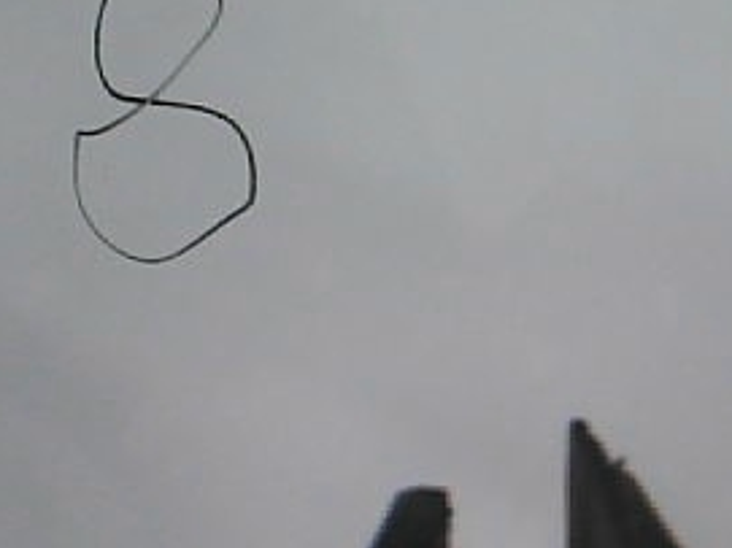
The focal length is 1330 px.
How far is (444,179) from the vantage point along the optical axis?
1.365 feet

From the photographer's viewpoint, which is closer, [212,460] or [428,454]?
[428,454]

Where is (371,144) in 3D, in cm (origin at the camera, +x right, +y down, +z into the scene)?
(0.2, -4.2, 42.9)

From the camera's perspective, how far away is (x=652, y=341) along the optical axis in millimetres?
383

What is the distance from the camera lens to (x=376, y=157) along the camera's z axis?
428 millimetres

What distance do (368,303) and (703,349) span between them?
11.1cm

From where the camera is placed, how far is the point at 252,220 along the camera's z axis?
1.481 feet

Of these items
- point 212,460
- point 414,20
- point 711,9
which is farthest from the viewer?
point 212,460

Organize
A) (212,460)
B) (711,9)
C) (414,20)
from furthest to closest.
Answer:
(212,460), (414,20), (711,9)

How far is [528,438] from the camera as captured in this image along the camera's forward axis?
40.4cm

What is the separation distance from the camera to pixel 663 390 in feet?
1.253

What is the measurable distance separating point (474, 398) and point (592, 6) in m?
0.125

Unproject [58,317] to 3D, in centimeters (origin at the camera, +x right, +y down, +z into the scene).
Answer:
(-10.9, 1.5, 49.2)

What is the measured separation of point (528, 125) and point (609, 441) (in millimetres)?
98

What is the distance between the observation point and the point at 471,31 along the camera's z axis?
411 mm

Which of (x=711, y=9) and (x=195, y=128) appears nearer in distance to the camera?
(x=711, y=9)

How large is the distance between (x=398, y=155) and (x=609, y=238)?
0.249 ft

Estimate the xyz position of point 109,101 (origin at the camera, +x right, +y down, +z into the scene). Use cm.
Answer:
(-9.0, -6.1, 47.9)

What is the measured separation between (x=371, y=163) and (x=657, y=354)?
0.368ft

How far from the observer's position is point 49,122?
49.1cm

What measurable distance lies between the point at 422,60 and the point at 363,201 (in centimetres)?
4.9

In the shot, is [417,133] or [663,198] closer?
[663,198]

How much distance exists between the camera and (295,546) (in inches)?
17.57
